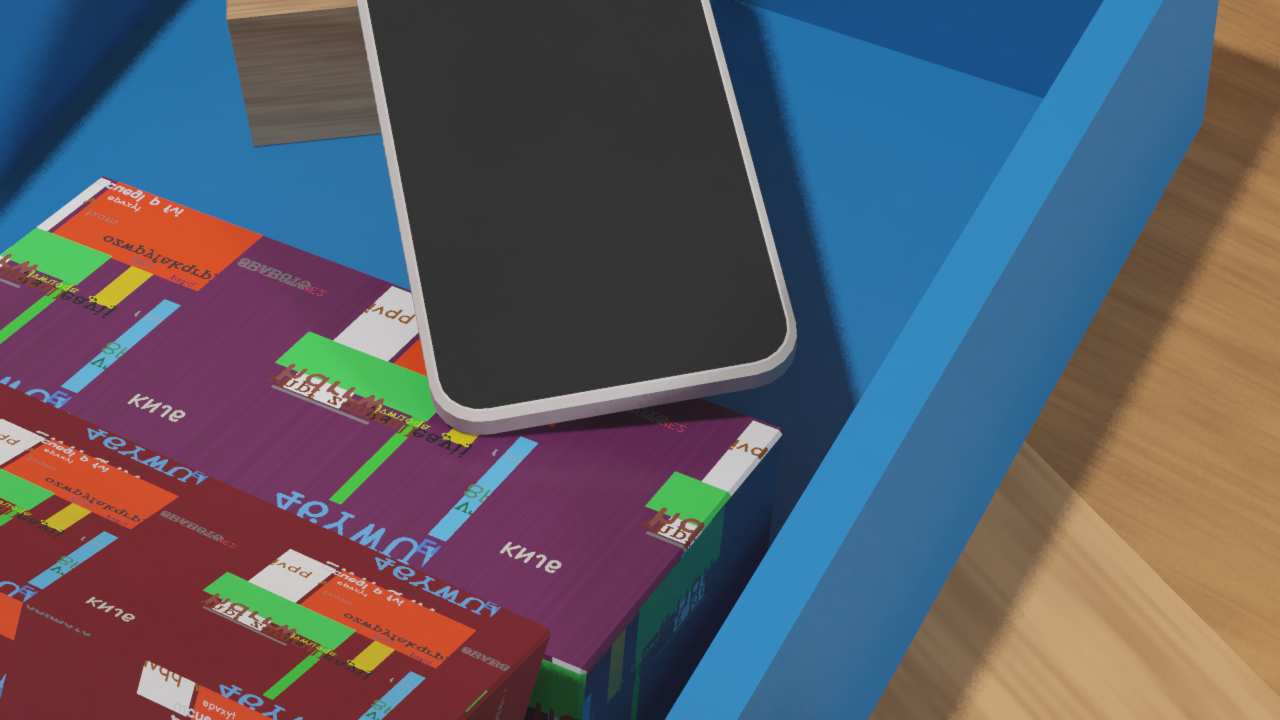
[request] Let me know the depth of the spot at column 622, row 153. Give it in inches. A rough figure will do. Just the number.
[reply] 25
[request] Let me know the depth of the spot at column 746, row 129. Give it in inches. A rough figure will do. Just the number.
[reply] 28
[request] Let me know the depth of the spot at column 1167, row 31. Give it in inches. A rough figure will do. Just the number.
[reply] 26
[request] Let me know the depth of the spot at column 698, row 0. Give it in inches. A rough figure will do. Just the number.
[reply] 26
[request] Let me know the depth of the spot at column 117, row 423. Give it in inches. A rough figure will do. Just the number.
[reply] 23
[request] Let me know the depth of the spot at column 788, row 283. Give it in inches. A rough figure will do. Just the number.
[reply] 27
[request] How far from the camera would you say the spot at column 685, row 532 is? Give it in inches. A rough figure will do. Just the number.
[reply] 23
